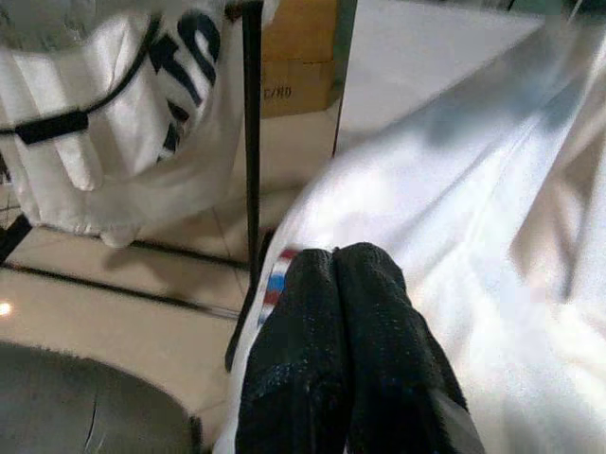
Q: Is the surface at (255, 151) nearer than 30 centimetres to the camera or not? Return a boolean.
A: False
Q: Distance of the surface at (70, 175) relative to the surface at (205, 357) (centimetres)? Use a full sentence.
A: The Euclidean distance from the surface at (205, 357) to the surface at (70, 175) measures 48.6 centimetres.
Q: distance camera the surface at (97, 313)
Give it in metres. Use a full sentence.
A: The camera is separated from the surface at (97, 313) by 0.843 metres.
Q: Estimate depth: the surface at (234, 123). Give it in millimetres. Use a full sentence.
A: The distance from the camera to the surface at (234, 123) is 578 millimetres.
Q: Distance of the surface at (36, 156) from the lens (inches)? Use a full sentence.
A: The surface at (36, 156) lies at roughly 18.2 inches from the camera.
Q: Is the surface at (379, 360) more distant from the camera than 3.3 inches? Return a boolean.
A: False
